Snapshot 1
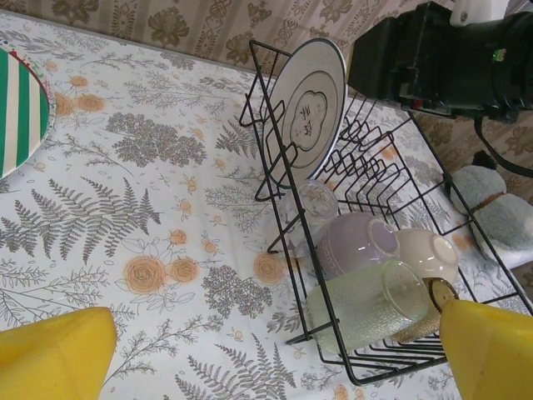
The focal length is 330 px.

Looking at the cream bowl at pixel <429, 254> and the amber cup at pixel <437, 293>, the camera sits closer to the amber cup.
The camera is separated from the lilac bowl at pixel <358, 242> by 15.3 inches.
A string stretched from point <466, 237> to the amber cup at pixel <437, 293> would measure 15.2 inches.
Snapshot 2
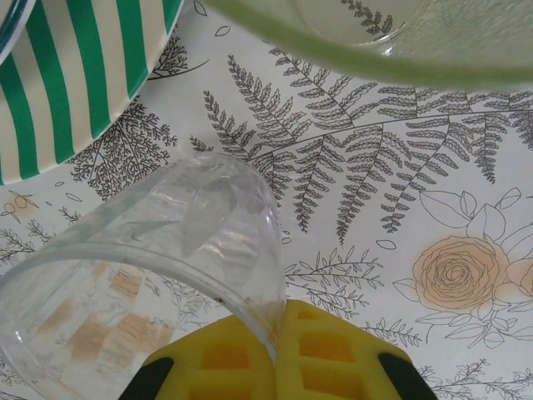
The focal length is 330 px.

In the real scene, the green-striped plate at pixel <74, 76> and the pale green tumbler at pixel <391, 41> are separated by 4.8 inches, point to point.
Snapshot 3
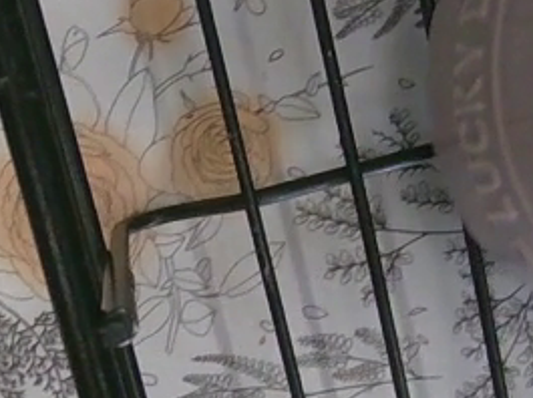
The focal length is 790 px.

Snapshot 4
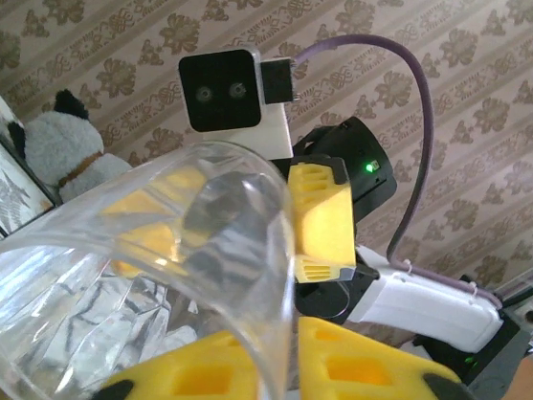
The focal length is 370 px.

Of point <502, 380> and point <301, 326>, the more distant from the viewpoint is point <502, 380>.
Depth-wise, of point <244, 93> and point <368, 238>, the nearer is point <244, 93>.
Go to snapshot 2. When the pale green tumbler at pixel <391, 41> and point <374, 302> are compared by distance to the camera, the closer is the pale green tumbler at pixel <391, 41>.
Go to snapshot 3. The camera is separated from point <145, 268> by 7.7 inches.
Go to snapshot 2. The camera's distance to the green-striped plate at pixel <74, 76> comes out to 5.0 inches.
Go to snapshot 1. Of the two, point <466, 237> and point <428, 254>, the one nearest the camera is point <428, 254>.
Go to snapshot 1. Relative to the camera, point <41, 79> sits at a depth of 15.2 inches.
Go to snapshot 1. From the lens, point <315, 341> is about 15.0 inches away.
